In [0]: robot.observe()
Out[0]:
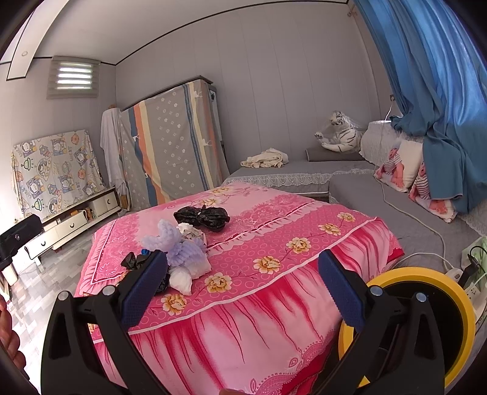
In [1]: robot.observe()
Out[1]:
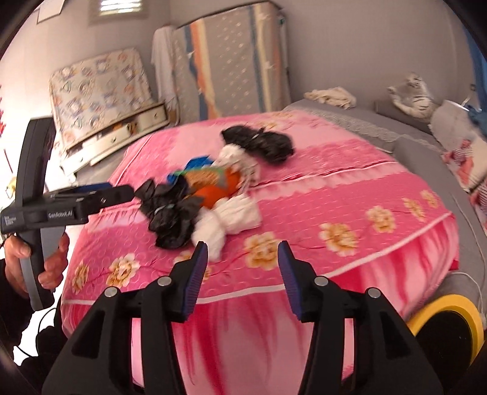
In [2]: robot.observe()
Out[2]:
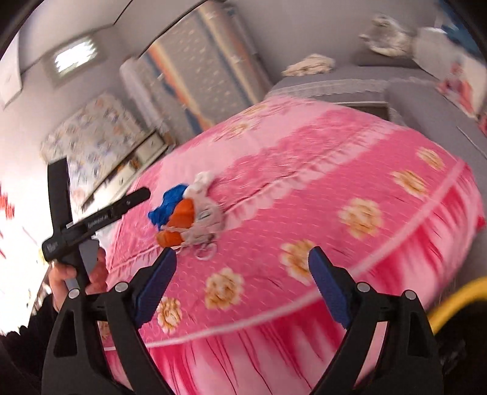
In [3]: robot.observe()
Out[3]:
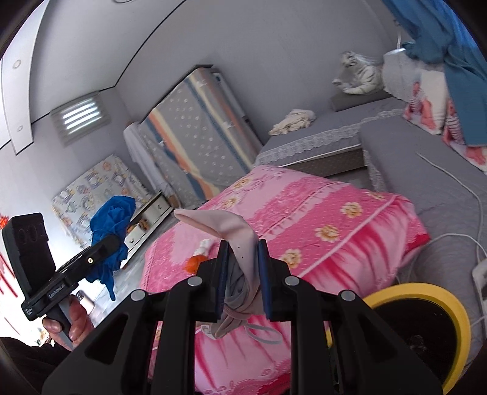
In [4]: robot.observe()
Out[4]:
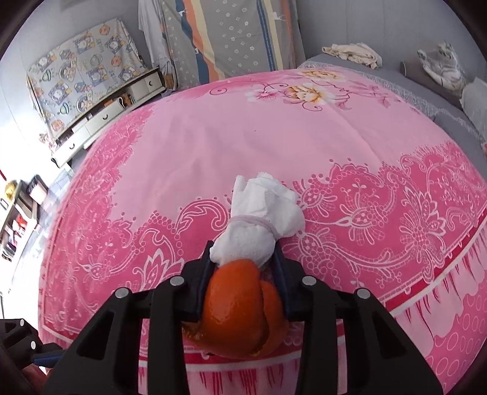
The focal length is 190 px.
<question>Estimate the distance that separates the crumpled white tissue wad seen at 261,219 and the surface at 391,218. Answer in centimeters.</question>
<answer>10.9</answer>
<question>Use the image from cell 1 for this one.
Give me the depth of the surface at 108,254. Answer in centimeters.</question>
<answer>19.3</answer>
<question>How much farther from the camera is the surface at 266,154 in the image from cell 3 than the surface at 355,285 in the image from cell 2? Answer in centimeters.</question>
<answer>152.6</answer>
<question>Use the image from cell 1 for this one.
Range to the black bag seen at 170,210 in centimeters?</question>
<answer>20.7</answer>
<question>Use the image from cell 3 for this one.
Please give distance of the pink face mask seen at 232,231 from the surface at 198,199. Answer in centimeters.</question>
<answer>290.1</answer>
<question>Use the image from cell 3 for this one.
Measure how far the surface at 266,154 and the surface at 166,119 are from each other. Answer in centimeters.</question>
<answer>158.9</answer>
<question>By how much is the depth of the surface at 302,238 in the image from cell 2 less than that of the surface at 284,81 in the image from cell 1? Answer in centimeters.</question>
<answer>151.9</answer>
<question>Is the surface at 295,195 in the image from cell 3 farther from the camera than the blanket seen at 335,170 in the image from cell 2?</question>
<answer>Yep</answer>
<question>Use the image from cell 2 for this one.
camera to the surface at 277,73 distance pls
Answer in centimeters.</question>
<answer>189.4</answer>
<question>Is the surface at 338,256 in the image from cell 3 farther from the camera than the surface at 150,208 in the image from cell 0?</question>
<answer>Nope</answer>
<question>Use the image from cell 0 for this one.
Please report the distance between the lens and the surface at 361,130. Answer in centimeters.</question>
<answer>191.0</answer>
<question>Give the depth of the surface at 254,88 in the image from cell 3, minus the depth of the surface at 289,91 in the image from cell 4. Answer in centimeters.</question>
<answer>185.0</answer>
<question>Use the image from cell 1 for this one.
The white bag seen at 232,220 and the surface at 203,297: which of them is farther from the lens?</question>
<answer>white bag seen at 232,220</answer>
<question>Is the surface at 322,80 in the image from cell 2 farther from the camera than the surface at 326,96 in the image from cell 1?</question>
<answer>Nope</answer>
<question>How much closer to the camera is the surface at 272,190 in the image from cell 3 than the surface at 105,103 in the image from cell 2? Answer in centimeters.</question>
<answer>142.7</answer>
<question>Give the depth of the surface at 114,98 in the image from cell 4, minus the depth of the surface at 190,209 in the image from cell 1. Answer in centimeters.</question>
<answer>158.6</answer>
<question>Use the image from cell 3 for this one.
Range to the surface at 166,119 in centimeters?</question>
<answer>226.7</answer>
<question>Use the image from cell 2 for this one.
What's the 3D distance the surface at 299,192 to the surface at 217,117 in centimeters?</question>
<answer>219.2</answer>
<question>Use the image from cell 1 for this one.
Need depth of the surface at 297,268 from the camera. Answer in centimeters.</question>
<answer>8.6</answer>
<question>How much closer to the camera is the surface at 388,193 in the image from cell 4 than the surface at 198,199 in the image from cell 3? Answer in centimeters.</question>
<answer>280.4</answer>
